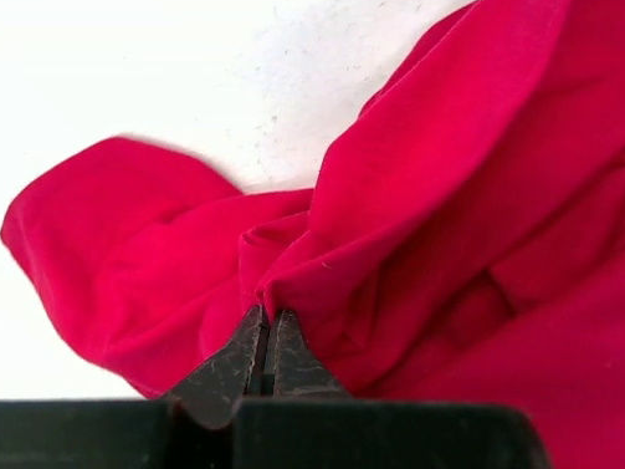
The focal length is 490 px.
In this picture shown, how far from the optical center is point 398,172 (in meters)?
0.158

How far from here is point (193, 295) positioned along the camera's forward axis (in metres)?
0.222

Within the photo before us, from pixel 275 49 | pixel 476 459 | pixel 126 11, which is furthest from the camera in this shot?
pixel 126 11

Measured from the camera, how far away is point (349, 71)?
0.667 feet

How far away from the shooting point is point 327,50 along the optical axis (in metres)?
0.206

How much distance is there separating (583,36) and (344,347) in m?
0.125

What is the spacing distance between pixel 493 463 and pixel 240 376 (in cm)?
6.5

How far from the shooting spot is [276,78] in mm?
215

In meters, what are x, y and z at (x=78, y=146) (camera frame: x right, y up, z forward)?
(-0.125, 0.047, 0.259)

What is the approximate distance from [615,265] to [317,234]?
0.093m

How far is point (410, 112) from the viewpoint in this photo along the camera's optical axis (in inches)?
6.29

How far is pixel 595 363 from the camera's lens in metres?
0.153

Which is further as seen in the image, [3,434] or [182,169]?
[182,169]

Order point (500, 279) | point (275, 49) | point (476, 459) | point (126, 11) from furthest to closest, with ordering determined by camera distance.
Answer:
1. point (126, 11)
2. point (275, 49)
3. point (500, 279)
4. point (476, 459)

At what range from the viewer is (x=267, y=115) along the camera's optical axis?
21.8 cm

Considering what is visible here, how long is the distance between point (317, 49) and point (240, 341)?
0.463 feet

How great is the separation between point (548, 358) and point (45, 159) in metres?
0.264

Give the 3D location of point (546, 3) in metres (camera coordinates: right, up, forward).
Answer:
(0.069, 0.068, 0.150)

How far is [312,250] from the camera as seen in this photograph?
0.514 feet

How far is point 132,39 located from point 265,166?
0.095 m

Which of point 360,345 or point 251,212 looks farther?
point 251,212

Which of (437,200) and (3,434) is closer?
(3,434)

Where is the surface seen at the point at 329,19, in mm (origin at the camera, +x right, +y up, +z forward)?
(7, 87, 204)
